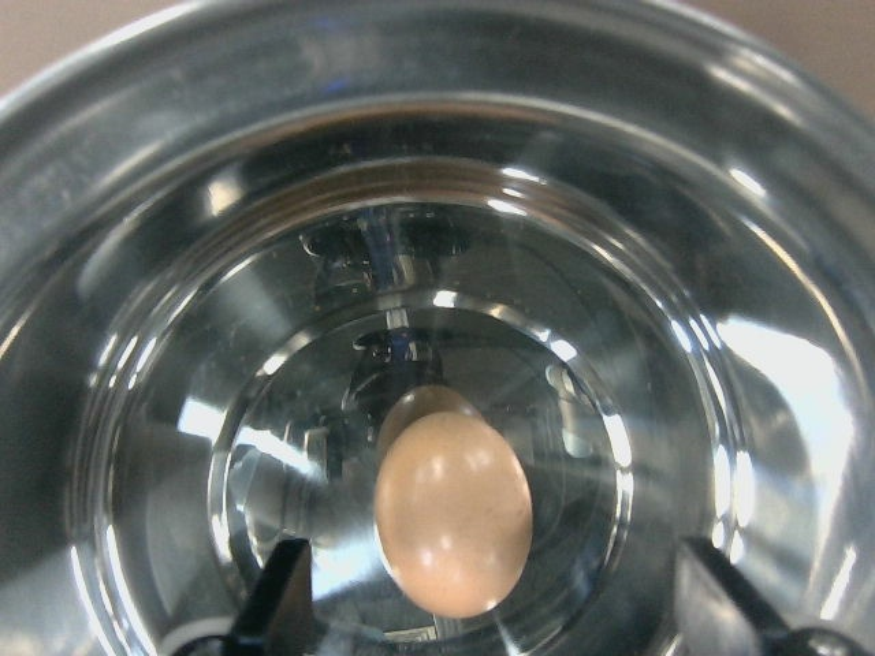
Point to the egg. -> x=451, y=510
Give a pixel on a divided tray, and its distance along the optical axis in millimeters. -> not visible
